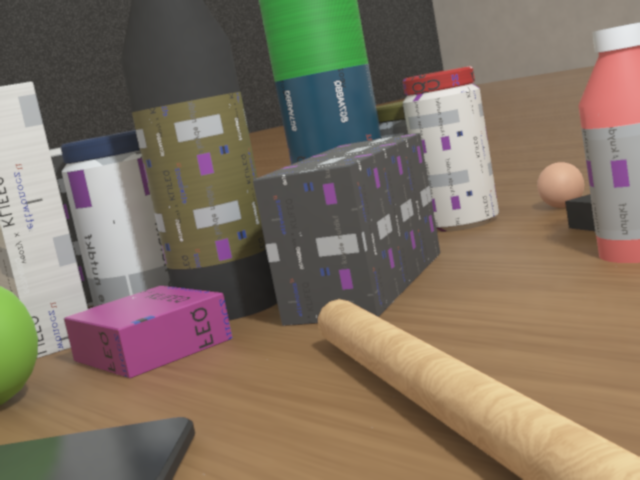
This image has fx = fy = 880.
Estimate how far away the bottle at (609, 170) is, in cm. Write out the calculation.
Real span ≈ 14.5 cm
Endpoints: (609, 29), (609, 261)
Span in pixels = 261 - 29 = 232 px
Depth = focal length × real span / span in pixels = 880 × 14.5 / 232 = 55.0 cm
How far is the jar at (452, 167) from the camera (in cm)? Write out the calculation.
Real span ≈ 13.5 cm
Endpoints: (437, 72), (463, 229)
Span in pixels = √((463 - 437)² + (229 - 72)²) = 159 px
Depth = focal length × real span / span in pixels = 880 × 13.5 / 159 = 74.7 cm
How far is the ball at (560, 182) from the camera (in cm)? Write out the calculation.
Real span ≈ 3.8 cm
Endpoints: (541, 196), (578, 171)
Span in pixels = √((578 - 541)² + (196 - 171)²) = 45 px
Depth = focal length × real span / span in pixels = 880 × 3.8 / 45 = 74.3 cm
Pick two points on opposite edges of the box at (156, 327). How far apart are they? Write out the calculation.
Real span ≈ 10.5 cm
Endpoints: (73, 355), (224, 306)
Span in pixels = √((224 - 73)² + (355 - 306)²) = 159 px
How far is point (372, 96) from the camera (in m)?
0.808
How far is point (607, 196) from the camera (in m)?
0.552
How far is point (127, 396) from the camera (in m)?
0.479
